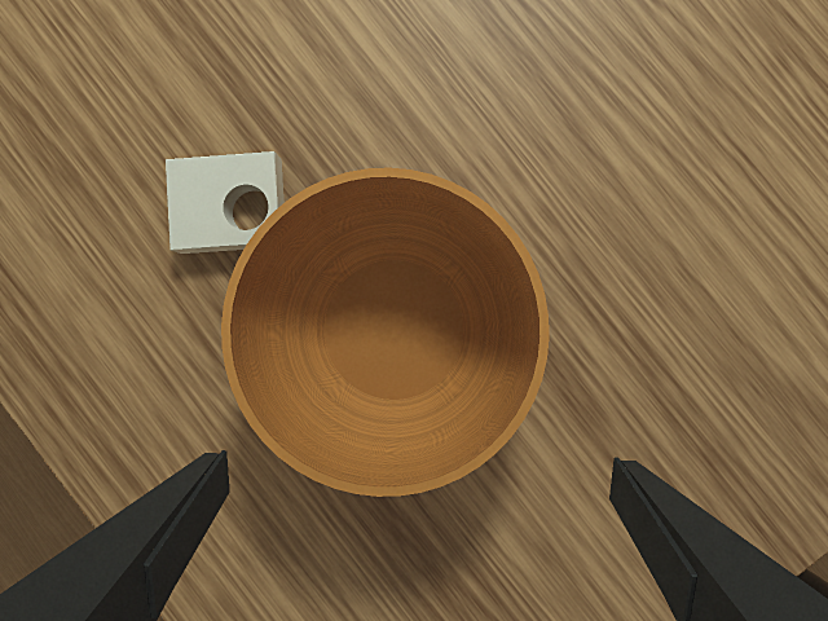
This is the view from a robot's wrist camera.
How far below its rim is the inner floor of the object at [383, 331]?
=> 7.0 centimeters
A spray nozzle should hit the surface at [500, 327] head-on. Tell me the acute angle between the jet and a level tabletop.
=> 37 deg
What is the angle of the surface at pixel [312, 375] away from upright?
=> 45 deg
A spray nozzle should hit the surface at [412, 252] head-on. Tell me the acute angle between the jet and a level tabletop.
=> 50 deg
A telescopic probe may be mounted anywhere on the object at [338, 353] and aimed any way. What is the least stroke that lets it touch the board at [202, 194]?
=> 1.8 centimeters
